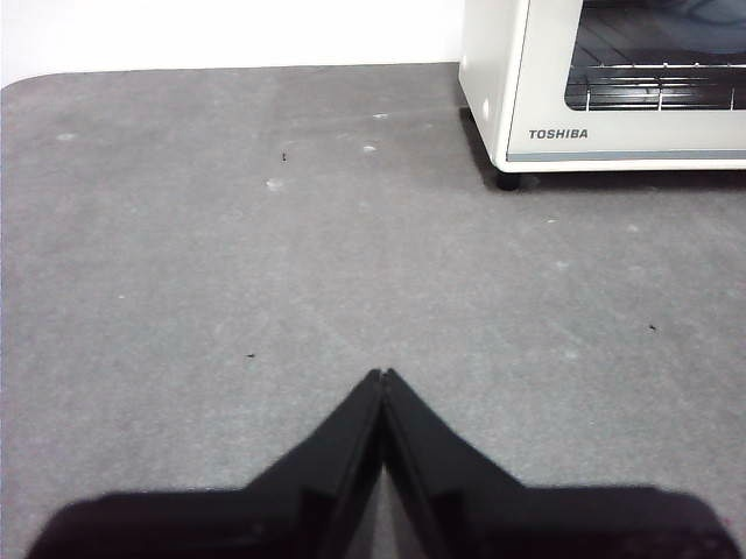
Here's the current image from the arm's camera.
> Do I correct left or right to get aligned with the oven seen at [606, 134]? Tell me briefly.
From the hand's current position, the oven seen at [606, 134] is to the right.
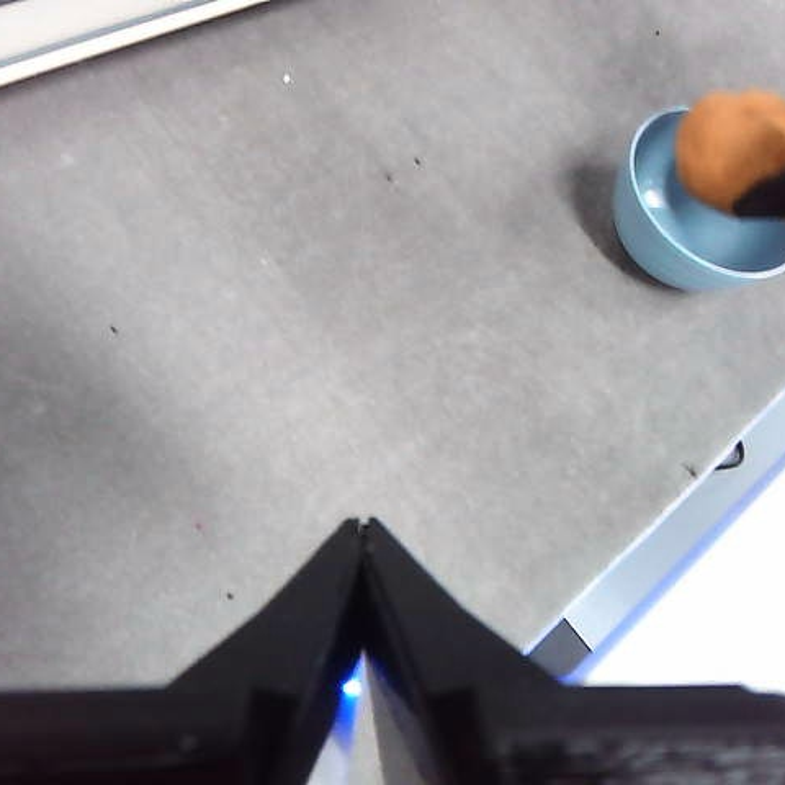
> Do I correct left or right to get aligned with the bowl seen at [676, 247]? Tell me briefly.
From the hand's current position, the bowl seen at [676, 247] is to the right.
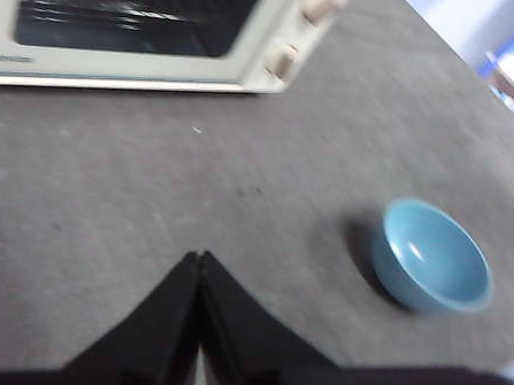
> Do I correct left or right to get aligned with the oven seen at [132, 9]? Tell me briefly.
From the hand's current position, the oven seen at [132, 9] is to the left.
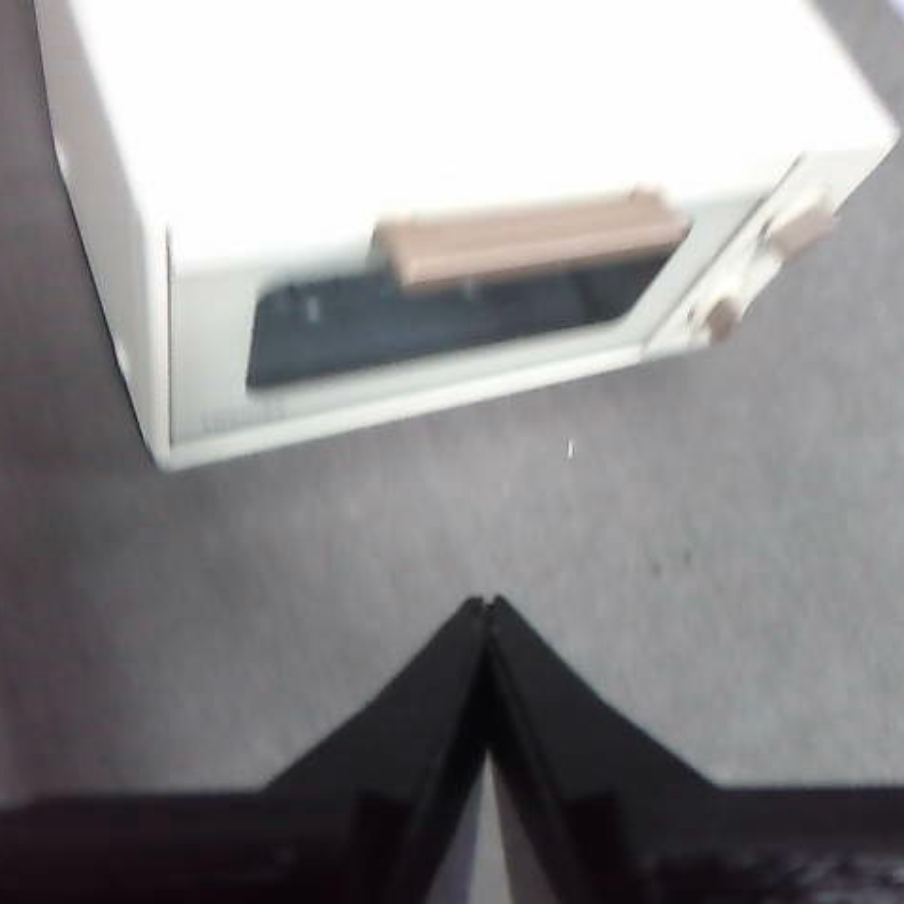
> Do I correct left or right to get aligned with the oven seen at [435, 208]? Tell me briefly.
From the hand's current position, the oven seen at [435, 208] is to the left.
